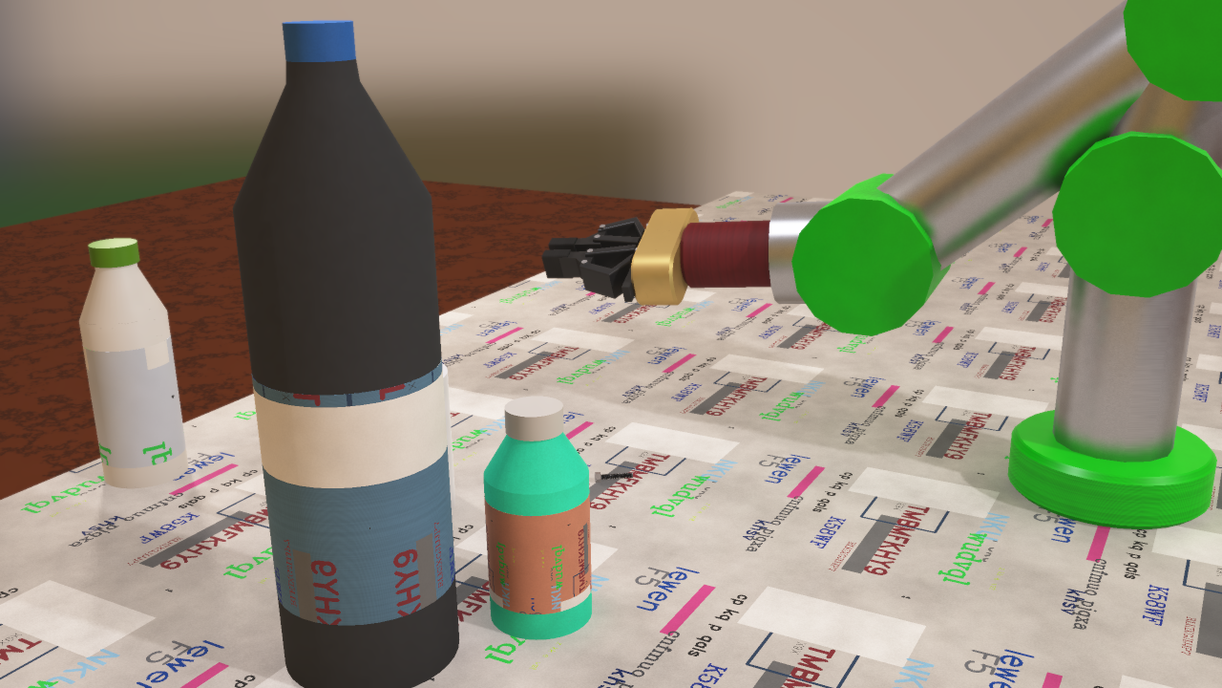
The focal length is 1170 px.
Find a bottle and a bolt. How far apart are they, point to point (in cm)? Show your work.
Bottle: pixel (537, 526), depth ≈ 58.6 cm
Bolt: pixel (611, 476), depth ≈ 79.0 cm
Gap across the image ≈ 3.7 cm
Depth gap = 79.0 − 58.6 = 20.4 cm
Straight-line distance = √(gap across the image² + depth gap²) = √(3.7² + 20.4²) = 20.7 cm
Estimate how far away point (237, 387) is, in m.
3.19
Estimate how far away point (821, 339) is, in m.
1.08
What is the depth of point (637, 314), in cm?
117.0
